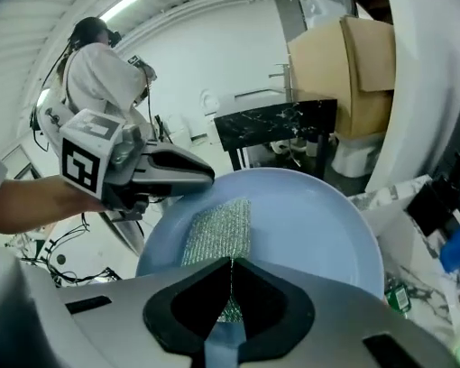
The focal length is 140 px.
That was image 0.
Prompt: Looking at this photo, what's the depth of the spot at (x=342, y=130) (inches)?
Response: About 18.5 in.

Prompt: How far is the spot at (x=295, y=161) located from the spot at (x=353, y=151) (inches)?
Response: About 15.8 in.

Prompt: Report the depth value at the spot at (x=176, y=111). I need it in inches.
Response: About 101.7 in.

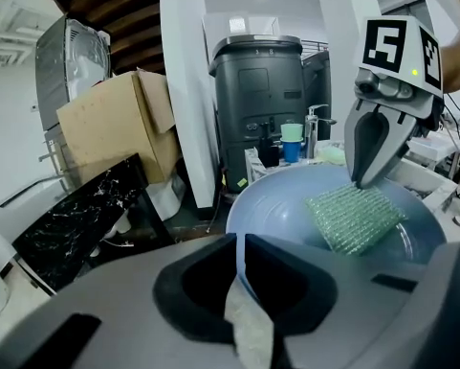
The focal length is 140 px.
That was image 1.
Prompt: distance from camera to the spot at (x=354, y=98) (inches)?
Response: About 17.4 in.

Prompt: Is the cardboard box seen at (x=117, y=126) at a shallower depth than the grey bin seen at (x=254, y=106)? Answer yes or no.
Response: Yes.

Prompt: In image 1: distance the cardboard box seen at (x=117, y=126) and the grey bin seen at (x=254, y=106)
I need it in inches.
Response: About 25.9 in.

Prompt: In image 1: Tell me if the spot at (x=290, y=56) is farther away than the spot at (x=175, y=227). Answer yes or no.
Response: No.

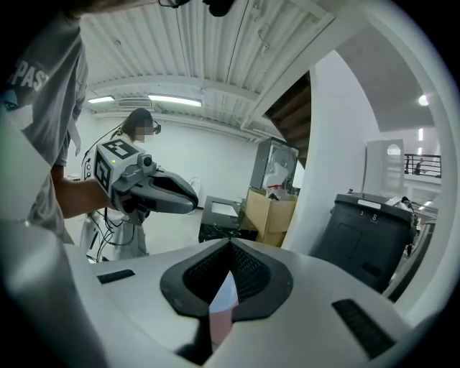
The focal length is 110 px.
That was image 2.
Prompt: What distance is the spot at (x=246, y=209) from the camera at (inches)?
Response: About 50.5 in.

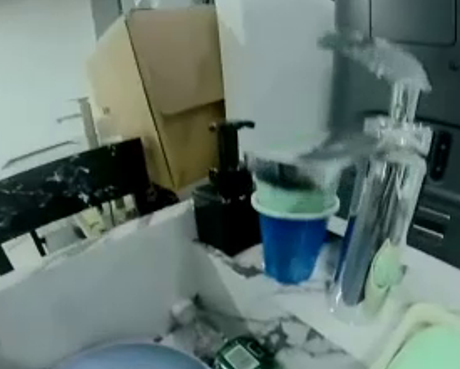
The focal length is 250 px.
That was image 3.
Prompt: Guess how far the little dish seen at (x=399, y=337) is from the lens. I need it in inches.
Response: About 5.2 in.

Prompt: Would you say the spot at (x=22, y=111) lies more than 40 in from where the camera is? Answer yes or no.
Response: Yes.

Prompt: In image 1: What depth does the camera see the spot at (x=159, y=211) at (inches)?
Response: About 38.0 in.

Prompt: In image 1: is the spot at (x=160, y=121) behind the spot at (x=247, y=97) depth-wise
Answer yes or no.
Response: No.

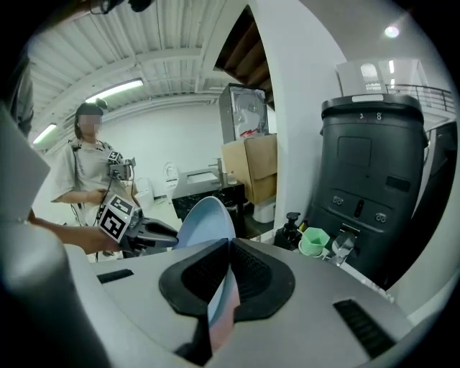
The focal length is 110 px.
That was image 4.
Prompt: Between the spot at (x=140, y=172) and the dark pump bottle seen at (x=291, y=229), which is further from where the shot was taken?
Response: The spot at (x=140, y=172).

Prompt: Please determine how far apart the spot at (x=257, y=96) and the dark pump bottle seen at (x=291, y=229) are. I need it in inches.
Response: About 66.6 in.

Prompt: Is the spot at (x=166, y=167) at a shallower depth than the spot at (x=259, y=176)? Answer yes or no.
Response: No.

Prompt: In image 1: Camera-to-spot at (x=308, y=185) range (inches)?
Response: About 8.6 in.

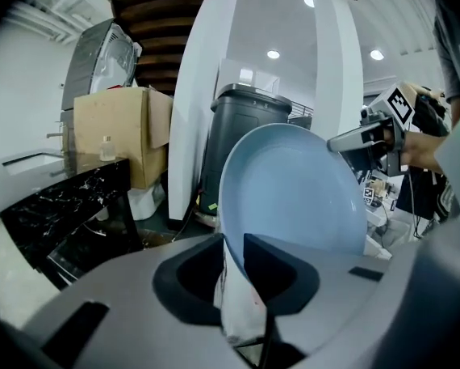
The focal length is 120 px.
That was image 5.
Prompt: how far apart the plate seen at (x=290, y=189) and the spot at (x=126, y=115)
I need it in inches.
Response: About 24.8 in.

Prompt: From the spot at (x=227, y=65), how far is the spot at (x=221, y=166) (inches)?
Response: About 65.9 in.

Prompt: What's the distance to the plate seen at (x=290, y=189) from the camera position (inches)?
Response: About 6.3 in.

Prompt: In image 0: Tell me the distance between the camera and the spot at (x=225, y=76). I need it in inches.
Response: About 85.0 in.

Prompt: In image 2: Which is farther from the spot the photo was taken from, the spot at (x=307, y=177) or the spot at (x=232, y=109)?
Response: The spot at (x=232, y=109).

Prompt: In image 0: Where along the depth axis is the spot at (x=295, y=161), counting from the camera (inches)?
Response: About 36.7 in.

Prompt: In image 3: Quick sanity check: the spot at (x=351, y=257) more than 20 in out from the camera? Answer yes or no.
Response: No.

